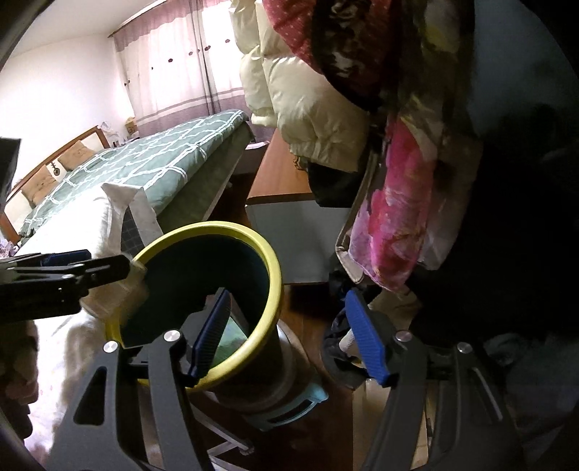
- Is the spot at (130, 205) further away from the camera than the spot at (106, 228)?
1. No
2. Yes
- 2
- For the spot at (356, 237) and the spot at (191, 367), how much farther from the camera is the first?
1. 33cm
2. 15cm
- 2
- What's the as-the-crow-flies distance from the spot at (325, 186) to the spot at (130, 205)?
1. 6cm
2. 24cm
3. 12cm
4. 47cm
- 4
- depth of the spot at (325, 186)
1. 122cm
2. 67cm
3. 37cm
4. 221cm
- 3
